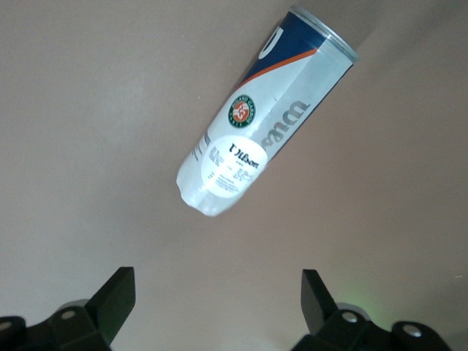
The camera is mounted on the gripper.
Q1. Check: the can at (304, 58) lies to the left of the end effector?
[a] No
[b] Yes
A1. a

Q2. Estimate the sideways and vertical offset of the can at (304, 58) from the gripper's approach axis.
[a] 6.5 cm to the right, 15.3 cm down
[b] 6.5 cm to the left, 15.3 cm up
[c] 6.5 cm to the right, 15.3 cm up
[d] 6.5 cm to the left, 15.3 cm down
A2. c

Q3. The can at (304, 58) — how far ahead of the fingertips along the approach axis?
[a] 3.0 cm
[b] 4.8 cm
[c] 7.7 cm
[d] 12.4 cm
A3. c

